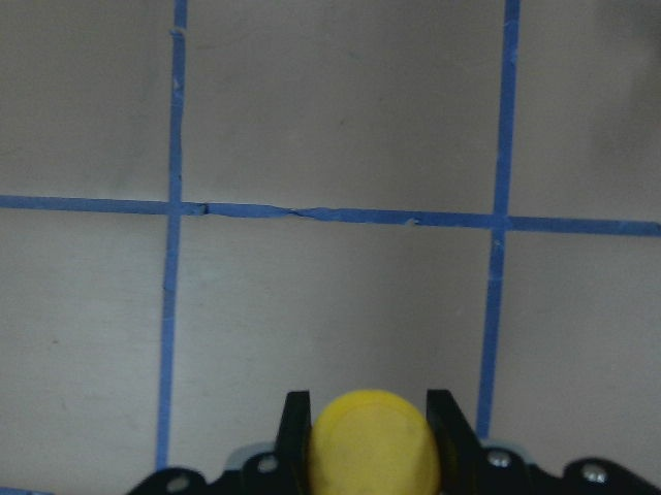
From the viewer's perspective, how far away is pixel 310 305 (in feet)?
1.153

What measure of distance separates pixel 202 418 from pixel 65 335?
0.418 feet

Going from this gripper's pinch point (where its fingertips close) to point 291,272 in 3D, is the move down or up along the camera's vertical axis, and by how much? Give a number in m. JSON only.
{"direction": "up", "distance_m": 0.039}

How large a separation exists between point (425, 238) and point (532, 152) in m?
0.094

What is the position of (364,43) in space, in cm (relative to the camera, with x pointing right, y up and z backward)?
(1.9, 14.2, -33.8)

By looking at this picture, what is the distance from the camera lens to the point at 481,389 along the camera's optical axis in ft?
1.115

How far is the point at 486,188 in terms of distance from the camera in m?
0.333

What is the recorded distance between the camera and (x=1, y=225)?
1.237 ft

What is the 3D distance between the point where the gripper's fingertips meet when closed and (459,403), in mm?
206

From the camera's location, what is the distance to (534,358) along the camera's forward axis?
1.098 feet

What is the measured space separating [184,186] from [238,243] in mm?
60

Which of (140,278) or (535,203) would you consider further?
(140,278)

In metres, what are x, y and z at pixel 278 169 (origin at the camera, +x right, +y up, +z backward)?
(-0.043, 0.055, -0.349)

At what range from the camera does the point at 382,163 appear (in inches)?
13.41

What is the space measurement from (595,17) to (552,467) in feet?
1.026

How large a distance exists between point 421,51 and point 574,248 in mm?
173

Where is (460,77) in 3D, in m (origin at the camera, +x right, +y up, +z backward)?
(0.086, 0.116, -0.332)

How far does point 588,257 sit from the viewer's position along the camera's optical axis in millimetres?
327

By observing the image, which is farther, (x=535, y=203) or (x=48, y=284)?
(x=48, y=284)

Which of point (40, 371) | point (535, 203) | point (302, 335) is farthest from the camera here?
point (40, 371)

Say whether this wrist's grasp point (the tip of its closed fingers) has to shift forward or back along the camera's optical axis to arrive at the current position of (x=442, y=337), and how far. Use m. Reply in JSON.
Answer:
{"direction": "forward", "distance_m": 0.182}

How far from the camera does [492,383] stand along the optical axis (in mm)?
339

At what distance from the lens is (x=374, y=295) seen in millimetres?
346

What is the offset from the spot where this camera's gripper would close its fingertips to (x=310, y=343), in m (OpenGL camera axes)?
(-0.030, -0.014, -0.193)

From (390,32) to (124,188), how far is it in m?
0.228

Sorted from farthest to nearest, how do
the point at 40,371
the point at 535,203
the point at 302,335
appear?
the point at 40,371, the point at 302,335, the point at 535,203

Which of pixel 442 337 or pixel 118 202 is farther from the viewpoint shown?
pixel 118 202
